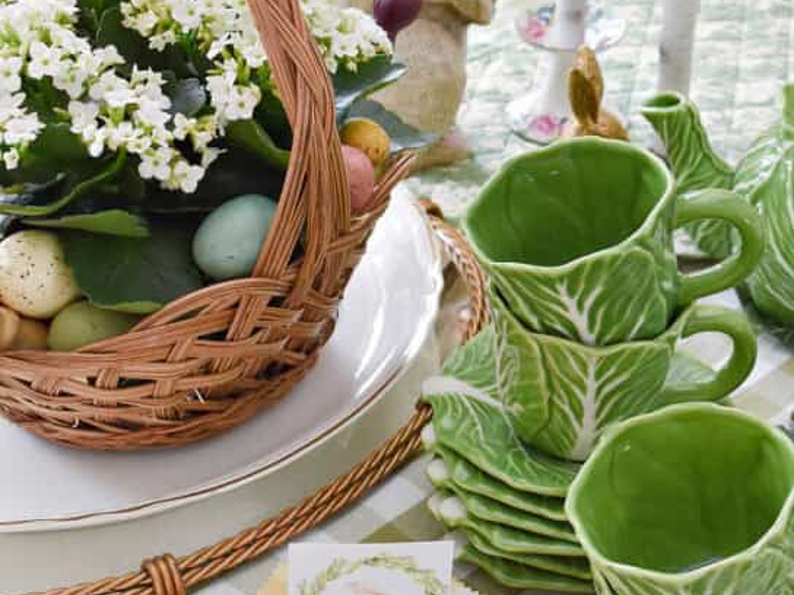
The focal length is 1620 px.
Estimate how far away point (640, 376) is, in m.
0.700
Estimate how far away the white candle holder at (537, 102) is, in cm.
114.7
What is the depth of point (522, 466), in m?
0.742
